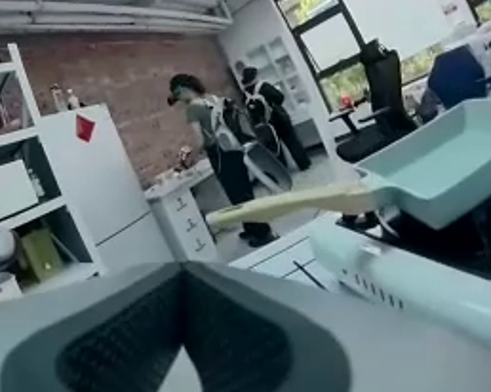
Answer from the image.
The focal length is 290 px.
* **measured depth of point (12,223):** 1.109 meters
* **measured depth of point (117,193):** 1.699 meters
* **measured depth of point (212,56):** 3.977 meters
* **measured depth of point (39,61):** 1.857 meters
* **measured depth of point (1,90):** 1.353 meters
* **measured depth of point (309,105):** 3.840 meters
